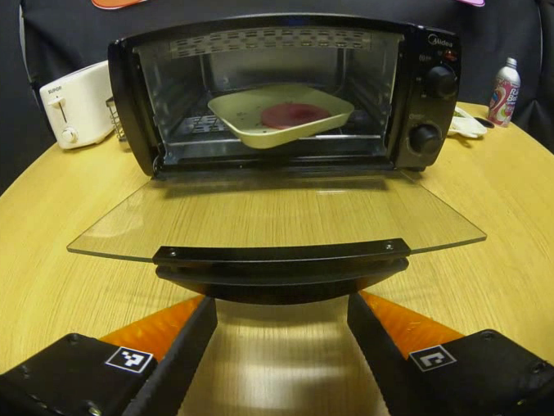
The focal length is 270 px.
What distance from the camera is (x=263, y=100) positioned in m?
0.29

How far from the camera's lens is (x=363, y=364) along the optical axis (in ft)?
0.43

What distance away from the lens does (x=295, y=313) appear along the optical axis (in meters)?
0.16

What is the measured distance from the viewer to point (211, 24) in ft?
0.48

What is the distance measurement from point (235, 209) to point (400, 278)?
6.12 inches

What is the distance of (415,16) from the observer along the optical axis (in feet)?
1.33

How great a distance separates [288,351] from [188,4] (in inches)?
27.51

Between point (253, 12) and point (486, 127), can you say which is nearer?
point (486, 127)

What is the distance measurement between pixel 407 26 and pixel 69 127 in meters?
0.49

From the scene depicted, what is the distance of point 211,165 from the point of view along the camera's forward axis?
245mm

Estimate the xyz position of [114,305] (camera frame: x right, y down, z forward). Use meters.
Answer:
(-0.126, 0.088, 0.162)

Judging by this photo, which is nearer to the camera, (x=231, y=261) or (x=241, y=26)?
(x=231, y=261)

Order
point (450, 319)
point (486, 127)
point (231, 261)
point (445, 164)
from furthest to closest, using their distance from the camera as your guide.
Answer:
point (486, 127)
point (445, 164)
point (450, 319)
point (231, 261)

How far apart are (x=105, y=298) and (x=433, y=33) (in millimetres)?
359

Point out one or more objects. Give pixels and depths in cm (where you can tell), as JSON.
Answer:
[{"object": "white toaster", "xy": [76, 106], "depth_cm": 29.8}, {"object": "pale plate", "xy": [281, 114], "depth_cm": 25.8}, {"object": "can", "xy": [504, 93]}, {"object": "wooden table", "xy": [526, 241]}]

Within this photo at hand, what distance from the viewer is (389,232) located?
0.20 metres

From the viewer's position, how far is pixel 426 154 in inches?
8.64

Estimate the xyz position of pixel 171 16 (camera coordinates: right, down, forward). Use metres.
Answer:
(-0.251, -0.486, 0.405)
